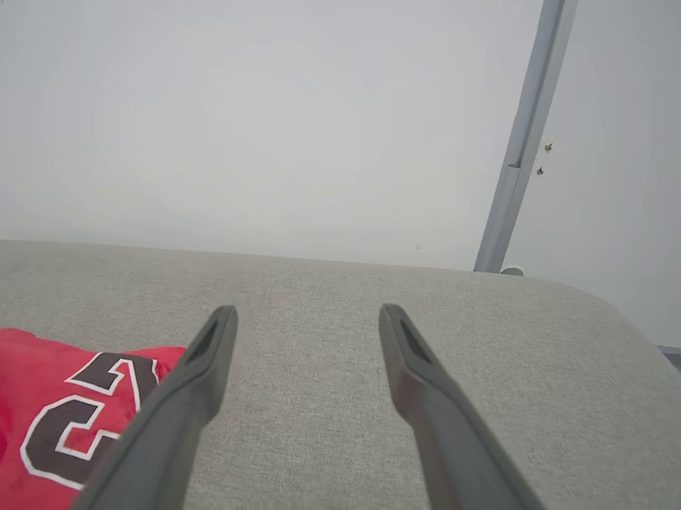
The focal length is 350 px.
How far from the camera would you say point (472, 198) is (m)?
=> Point (472, 198) sits about 0.594 meters away.
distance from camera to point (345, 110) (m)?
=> Roughly 0.532 meters.
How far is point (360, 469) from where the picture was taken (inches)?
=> Roughly 8.7 inches.
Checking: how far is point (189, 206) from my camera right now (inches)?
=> Around 23.8 inches.
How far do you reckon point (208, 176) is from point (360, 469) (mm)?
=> Somewhere around 509 millimeters.
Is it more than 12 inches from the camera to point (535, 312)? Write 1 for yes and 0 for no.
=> 1
